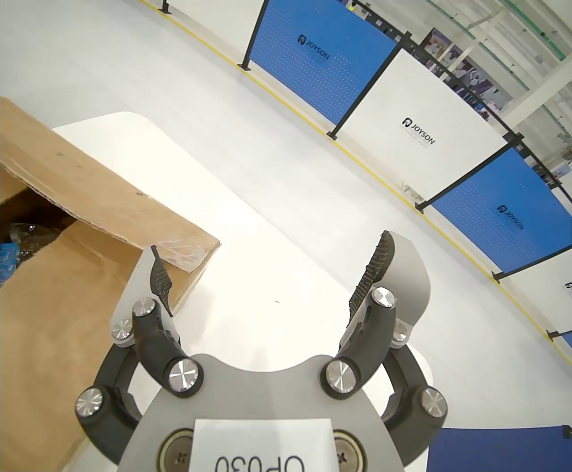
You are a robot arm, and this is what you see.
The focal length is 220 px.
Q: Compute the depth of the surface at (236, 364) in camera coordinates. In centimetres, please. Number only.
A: 34.0
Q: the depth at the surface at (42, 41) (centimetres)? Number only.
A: 136.5
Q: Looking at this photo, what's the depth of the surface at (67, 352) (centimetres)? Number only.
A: 25.8
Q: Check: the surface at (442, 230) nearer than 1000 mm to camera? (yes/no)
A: No
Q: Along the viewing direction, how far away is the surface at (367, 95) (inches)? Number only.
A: 83.7
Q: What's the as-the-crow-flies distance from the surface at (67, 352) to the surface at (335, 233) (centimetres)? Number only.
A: 155.3
